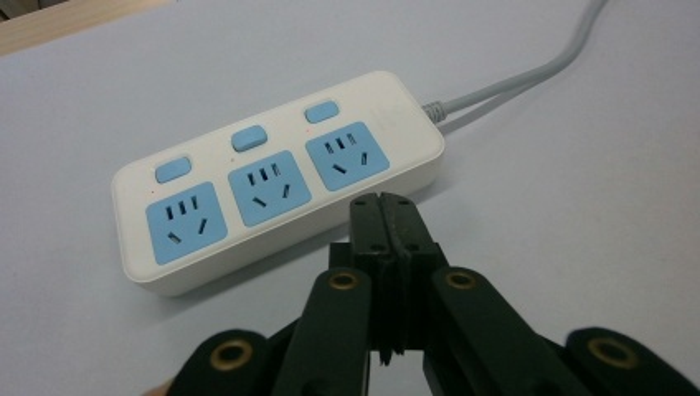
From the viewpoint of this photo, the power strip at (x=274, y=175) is 17.9 centimeters away.
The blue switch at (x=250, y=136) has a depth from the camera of 18.9 centimeters.
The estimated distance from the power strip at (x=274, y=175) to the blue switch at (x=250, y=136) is 2.8 centimeters.
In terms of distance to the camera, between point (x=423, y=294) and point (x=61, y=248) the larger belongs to point (x=61, y=248).
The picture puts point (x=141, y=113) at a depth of 24.6 centimeters.
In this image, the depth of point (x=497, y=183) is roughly 20.5 centimeters.
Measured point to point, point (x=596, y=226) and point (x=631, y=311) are 4.4 centimeters apart.
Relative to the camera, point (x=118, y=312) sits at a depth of 18.0 centimeters.
